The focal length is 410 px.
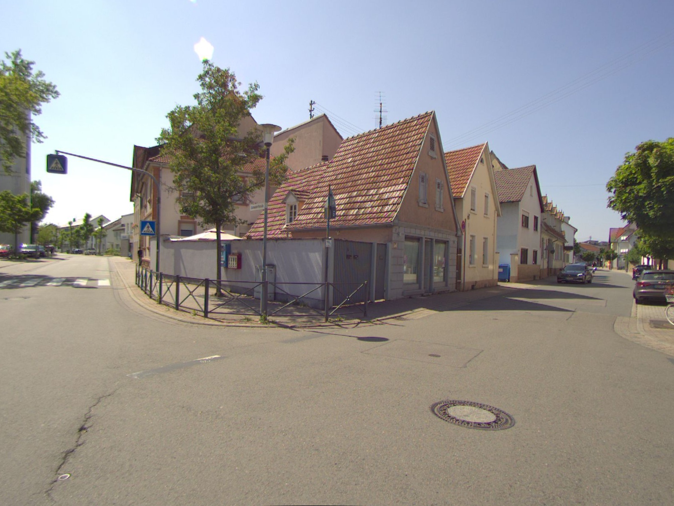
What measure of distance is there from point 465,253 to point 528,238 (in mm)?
15924

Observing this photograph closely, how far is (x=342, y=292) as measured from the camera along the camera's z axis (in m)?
13.0

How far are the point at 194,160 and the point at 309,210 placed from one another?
6.76 metres

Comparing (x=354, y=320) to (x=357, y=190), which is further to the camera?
(x=357, y=190)

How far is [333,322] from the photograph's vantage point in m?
10.0

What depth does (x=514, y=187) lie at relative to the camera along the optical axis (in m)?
32.5

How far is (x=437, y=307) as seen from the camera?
13.8 metres

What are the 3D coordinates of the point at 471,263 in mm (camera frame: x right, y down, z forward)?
(7312, 570, 23075)

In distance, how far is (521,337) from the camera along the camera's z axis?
28.6ft

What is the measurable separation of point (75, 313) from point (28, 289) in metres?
6.18

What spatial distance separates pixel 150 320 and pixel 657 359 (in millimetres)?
9852

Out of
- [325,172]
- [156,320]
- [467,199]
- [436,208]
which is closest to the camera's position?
[156,320]

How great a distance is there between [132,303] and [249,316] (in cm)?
438

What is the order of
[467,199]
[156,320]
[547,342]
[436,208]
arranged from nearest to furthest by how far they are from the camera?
[547,342], [156,320], [436,208], [467,199]

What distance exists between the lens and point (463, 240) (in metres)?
22.0

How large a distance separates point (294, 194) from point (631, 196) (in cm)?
1390

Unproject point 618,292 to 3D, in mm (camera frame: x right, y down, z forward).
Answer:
(14762, 1963, 22546)

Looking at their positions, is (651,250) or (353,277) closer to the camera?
(353,277)

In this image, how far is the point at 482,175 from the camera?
24447 mm

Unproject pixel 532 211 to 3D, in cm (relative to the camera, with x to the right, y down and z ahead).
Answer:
(1704, -344, 3708)

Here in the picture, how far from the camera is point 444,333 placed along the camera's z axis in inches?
339

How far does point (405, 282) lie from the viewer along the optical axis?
16.8m
